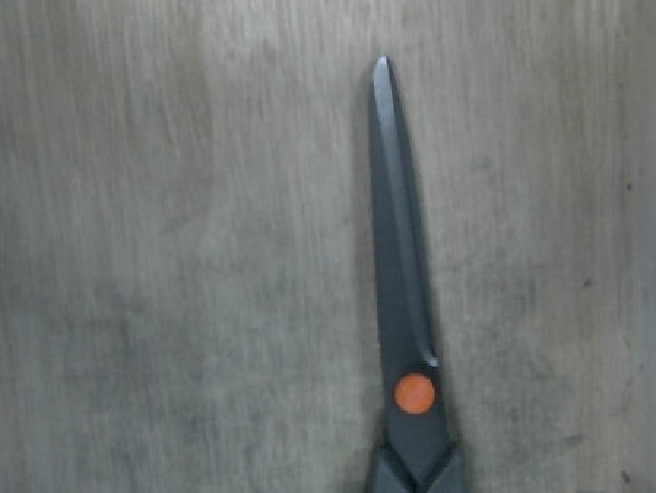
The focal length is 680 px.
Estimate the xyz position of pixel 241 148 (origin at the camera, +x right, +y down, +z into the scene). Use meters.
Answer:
(-0.020, -0.023, 0.165)

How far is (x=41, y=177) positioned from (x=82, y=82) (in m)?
0.024

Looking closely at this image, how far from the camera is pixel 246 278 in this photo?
0.552 feet

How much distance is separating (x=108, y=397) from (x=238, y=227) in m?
0.053

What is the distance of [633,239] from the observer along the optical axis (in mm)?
168

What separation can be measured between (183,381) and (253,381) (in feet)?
0.057

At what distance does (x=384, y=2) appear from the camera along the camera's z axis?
162 mm

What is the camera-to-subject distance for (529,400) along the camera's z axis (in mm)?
174

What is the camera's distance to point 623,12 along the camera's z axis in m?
0.163

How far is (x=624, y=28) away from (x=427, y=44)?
4.9cm

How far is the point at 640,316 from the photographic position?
0.167m

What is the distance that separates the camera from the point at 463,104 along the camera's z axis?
16.5 cm

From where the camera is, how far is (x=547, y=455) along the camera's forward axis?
17.6 cm

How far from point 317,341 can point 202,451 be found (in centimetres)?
4.1

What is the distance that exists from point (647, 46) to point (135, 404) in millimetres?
150

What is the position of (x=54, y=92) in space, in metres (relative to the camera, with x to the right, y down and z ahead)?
(-0.063, -0.035, 0.163)

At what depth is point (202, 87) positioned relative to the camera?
0.535 ft

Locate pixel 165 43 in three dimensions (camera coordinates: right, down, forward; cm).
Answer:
(-3.7, -4.7, 16.2)
